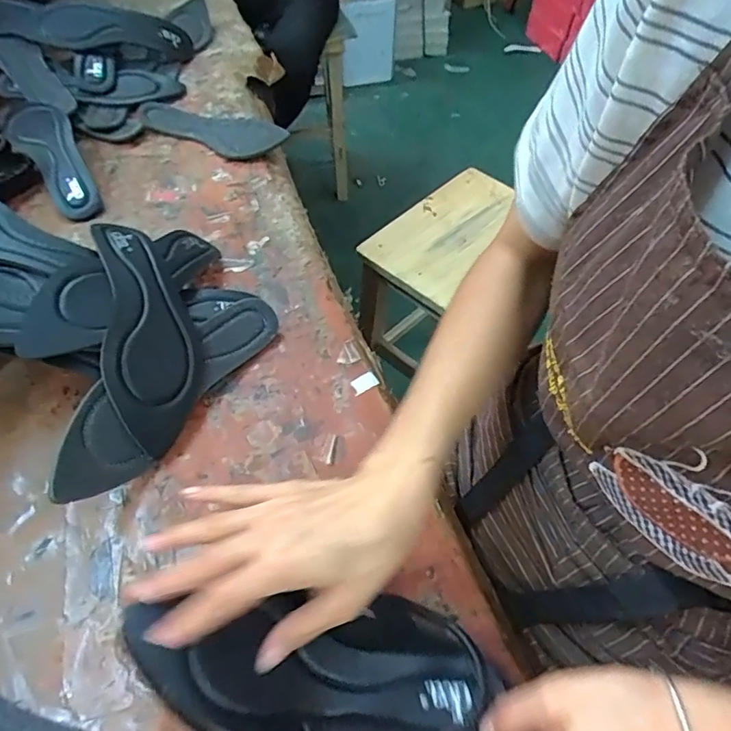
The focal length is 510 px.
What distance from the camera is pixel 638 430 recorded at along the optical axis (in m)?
0.23

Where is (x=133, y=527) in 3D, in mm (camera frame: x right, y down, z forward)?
(-184, 128, 404)

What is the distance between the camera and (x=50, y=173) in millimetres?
644

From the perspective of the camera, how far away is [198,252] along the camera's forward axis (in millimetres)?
541

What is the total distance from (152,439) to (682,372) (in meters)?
0.39

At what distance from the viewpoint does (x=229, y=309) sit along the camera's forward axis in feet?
1.63

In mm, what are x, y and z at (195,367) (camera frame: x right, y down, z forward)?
(-155, 2, 465)

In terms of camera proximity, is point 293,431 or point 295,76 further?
point 295,76

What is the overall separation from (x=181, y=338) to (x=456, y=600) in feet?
1.05

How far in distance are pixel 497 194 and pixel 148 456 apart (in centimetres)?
77.7

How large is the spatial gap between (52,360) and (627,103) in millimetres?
433

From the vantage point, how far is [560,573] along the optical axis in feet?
1.22

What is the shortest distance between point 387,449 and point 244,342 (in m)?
0.23

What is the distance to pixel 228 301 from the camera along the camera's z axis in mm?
510

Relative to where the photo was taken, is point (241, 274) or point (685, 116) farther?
point (241, 274)

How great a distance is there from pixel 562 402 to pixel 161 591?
0.853ft

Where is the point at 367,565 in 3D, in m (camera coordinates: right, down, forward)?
(0.001, 0.111, 0.283)

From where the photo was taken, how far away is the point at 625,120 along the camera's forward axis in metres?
0.24

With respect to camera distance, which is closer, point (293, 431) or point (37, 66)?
point (293, 431)

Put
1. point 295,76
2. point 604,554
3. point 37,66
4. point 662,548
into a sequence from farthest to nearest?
point 295,76
point 37,66
point 604,554
point 662,548

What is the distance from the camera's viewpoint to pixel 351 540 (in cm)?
28.4

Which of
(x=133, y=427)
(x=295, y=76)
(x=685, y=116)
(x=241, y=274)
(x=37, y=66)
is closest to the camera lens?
(x=685, y=116)

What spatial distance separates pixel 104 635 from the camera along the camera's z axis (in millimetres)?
359
